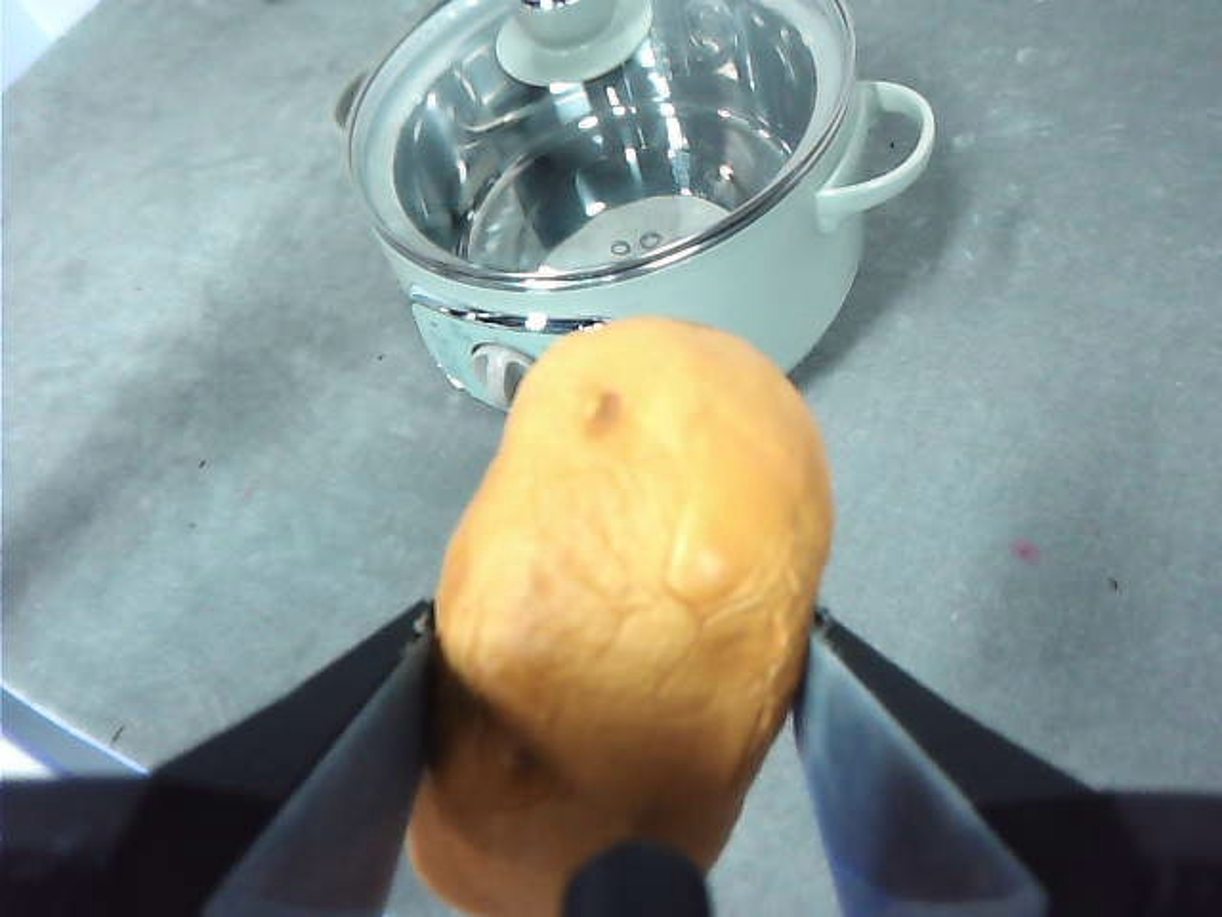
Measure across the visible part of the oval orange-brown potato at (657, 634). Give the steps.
True span ~ 4.8 cm
Opposite edges: (440, 586), (800, 666)
Span in pixels = sqrt((800 - 440)**2 + (666 - 586)**2) = 369 px
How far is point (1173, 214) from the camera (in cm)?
46.2
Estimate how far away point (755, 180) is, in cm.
48.0
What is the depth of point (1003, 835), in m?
0.07
